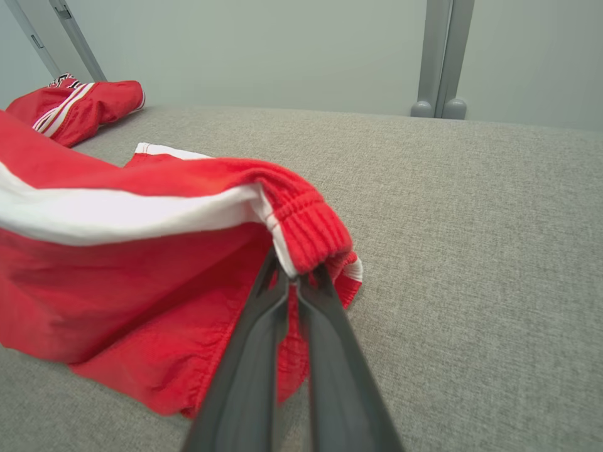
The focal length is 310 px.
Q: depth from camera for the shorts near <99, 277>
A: Somewhere near 14.0 cm.
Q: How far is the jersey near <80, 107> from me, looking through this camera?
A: It's about 38.0 cm away.
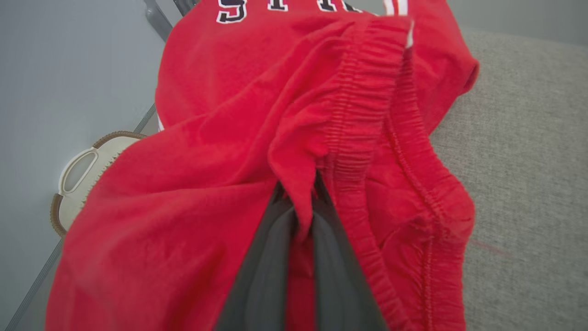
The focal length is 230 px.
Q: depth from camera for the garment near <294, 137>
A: Somewhere near 9.6 cm.
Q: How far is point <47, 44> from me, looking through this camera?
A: It's about 34.9 cm away.
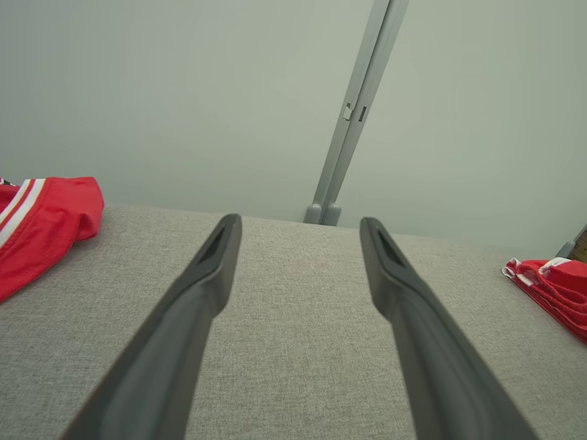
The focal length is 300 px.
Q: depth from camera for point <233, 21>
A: Somewhere near 47.4 cm.
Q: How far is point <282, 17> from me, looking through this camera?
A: It's about 49.5 cm away.
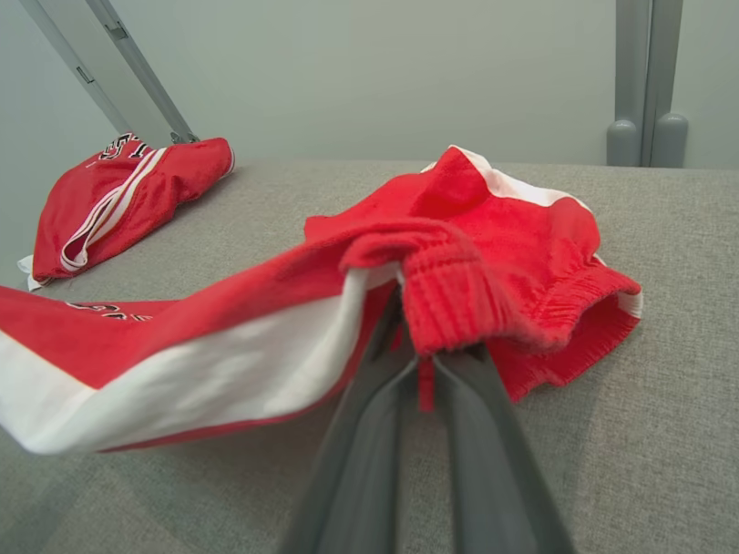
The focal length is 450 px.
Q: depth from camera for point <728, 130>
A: Somewhere near 50.5 cm.
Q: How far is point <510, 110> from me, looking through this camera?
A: It's about 61.6 cm away.
